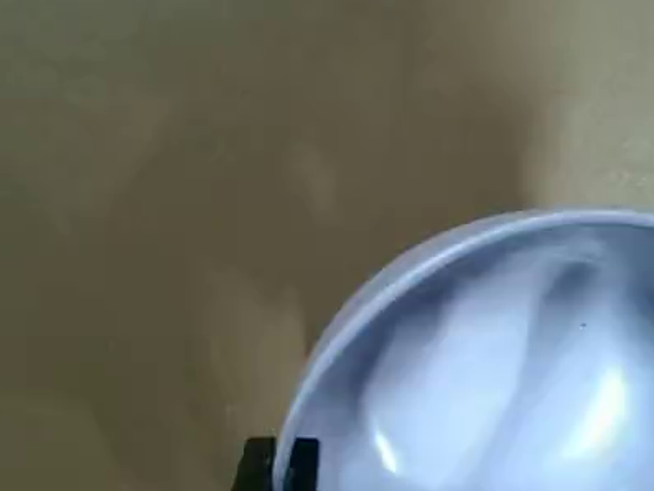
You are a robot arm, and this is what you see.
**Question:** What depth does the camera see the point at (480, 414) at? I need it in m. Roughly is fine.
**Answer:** 0.17 m.

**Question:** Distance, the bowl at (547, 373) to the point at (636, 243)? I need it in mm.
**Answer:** 45 mm.

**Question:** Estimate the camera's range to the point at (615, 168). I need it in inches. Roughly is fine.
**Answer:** 8 in.

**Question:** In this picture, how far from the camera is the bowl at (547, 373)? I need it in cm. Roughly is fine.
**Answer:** 17 cm.

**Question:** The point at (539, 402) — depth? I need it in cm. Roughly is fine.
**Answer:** 17 cm.

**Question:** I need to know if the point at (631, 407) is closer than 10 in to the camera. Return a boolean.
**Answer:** True

